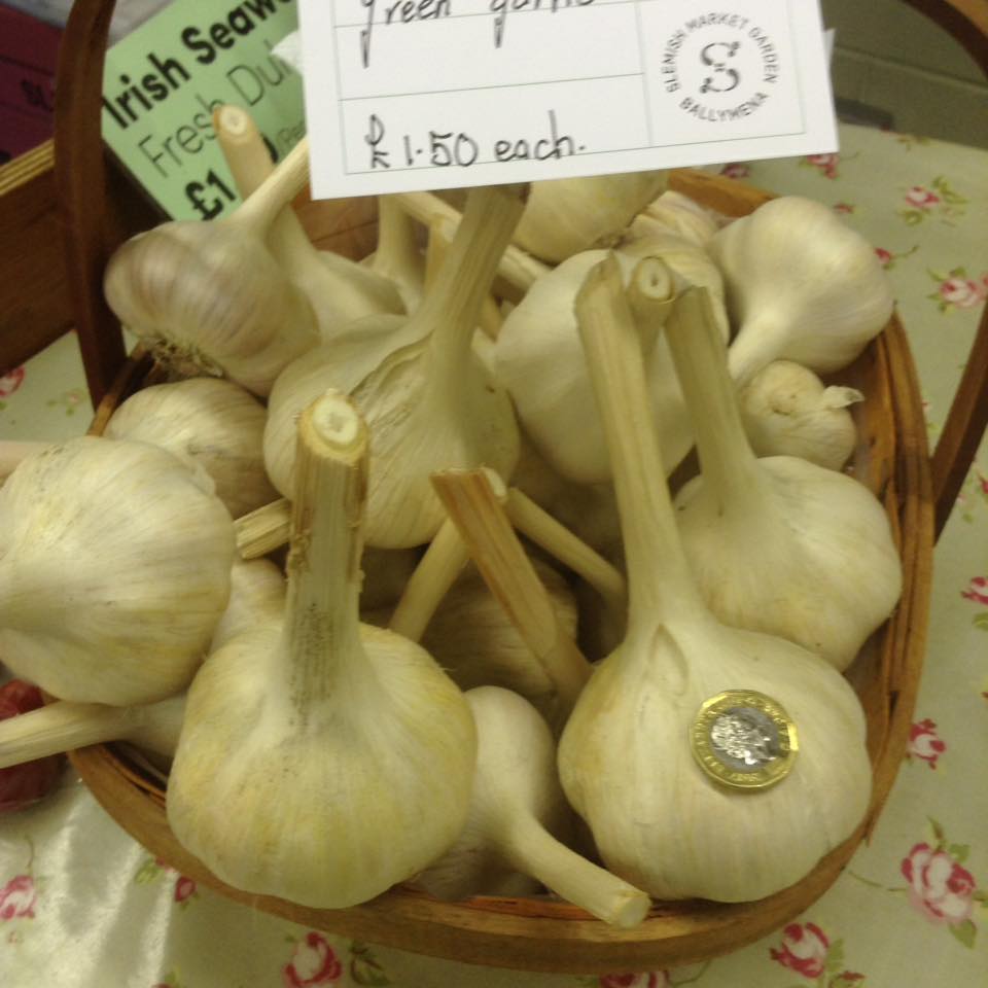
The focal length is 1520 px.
1. How distant is the point at 605,159 from the gold outer ring of coin at 725,770? Report lengths in cm. No need to be exact.
13 cm
2. How distant is the point at 259,705 from the garlic bulb at 698,694? Report lengths in cm. No need to be exact.
10 cm
3. How distant is the point at 453,618 from the cut garlic stem at 513,580? Report lengths in cm. No need to be exact.
6 cm
4. Which is the closer of the two, the garlic bulb at 698,694 or the point at 453,618?
the garlic bulb at 698,694
5. From the camera, how far is the cut garlic stem at 513,580? Report lengths in cm. No need to be exact.
34 cm
